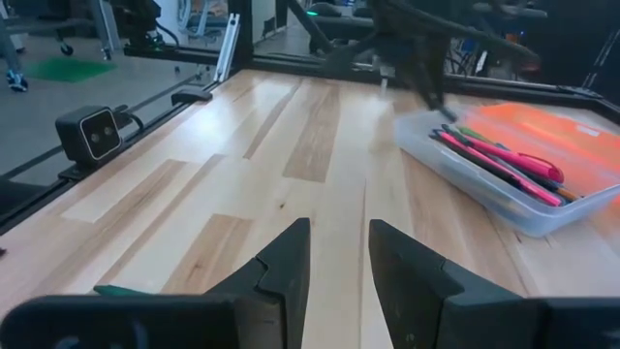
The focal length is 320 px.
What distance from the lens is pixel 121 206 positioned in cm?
27.9

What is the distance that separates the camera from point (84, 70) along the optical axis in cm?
322.1

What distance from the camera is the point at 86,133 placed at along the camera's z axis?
0.31 meters

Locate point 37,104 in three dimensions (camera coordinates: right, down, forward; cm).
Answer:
(-214.6, -57.1, 245.8)

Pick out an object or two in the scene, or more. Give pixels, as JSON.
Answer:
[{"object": "green pen", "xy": [121, 289]}]

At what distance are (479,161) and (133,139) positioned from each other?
0.41m

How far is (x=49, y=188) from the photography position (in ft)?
0.95

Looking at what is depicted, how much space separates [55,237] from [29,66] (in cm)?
417.3

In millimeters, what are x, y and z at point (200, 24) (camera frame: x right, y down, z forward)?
(-1118, -1538, 3176)

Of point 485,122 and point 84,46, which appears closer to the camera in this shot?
point 485,122

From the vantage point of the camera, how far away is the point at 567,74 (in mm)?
3310

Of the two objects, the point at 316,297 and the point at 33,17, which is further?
the point at 33,17

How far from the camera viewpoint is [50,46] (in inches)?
152.02

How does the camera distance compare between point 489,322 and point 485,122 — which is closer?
point 489,322

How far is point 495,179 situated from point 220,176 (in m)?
0.27

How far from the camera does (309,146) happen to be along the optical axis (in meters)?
0.40

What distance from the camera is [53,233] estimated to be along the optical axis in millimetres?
246

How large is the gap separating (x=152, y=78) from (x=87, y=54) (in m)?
1.23
